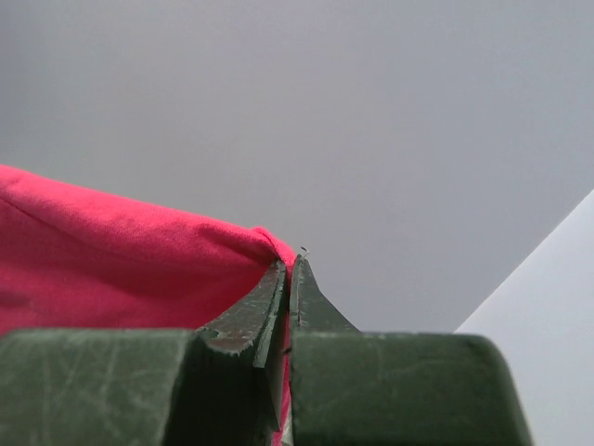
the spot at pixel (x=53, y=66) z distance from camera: 29 in
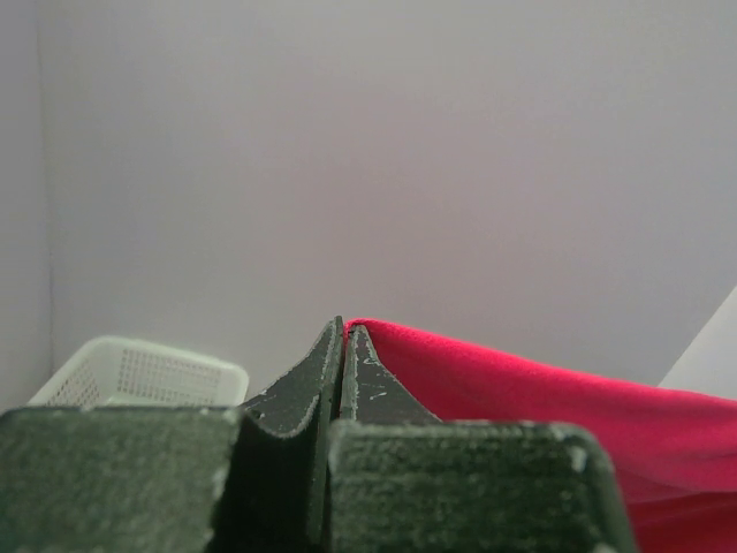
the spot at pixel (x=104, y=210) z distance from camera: 25 in
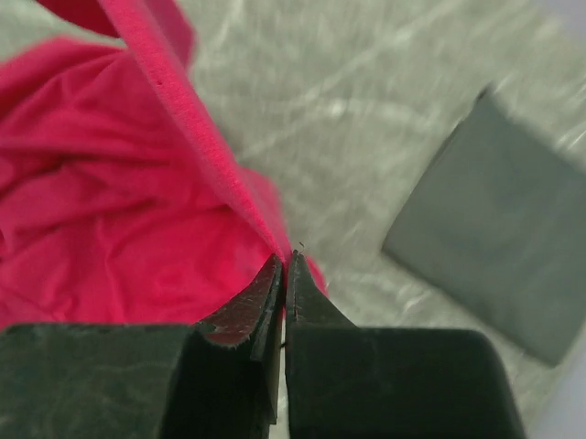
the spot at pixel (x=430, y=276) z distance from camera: 14 in
